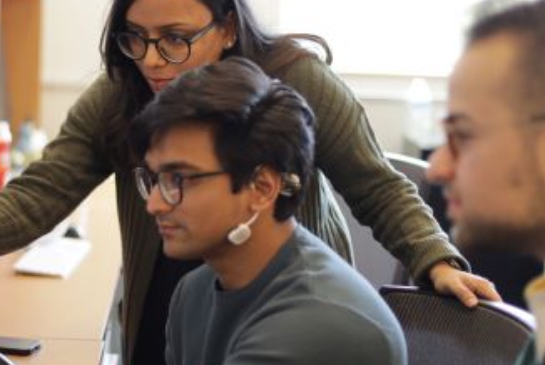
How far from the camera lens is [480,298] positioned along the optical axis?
176cm

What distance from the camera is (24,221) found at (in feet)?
6.72

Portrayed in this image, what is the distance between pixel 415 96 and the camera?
4725 mm

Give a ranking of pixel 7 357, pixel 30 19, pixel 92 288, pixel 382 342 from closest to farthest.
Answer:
pixel 382 342, pixel 7 357, pixel 92 288, pixel 30 19

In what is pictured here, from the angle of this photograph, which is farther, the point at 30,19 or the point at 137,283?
the point at 30,19

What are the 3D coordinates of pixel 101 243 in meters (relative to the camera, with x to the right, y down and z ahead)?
(-0.44, 0.16, 3.19)

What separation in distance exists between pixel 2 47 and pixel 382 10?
4.99ft

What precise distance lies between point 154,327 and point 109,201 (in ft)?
5.45

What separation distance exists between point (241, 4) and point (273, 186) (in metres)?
0.54

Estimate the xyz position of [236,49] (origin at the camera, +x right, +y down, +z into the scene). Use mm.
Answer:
(-59, -217, 2031)

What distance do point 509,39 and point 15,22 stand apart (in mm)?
3503

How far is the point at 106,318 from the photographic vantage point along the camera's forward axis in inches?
94.6

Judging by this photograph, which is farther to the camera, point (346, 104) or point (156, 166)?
point (346, 104)

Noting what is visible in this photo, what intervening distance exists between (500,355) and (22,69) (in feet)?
10.3

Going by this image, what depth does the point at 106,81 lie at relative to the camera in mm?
2159

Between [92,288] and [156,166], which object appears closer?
[156,166]

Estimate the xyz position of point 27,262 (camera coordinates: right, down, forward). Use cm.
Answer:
(-56, 18, 283)

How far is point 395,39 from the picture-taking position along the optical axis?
196 inches

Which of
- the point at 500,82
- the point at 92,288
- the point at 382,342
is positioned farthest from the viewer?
the point at 92,288

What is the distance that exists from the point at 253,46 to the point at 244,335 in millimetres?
697

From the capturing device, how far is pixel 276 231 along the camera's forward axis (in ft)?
5.23

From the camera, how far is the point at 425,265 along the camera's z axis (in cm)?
193

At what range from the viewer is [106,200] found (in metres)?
3.84
